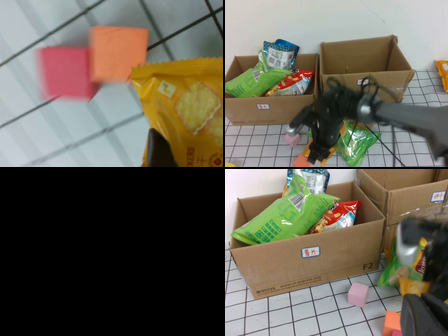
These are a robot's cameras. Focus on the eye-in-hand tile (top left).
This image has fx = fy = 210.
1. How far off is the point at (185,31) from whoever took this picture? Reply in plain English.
The range from the camera to the point at (185,31) is 16 centimetres.
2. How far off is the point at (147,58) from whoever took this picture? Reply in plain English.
The range from the camera to the point at (147,58) is 17 centimetres.
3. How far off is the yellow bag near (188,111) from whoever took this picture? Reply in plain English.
The range from the camera to the yellow bag near (188,111) is 9 centimetres.
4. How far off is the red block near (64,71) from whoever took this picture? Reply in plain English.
The range from the camera to the red block near (64,71) is 15 centimetres.
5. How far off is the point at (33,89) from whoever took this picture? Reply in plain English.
The range from the camera to the point at (33,89) is 19 centimetres.
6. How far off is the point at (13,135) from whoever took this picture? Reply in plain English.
The range from the camera to the point at (13,135) is 21 centimetres.
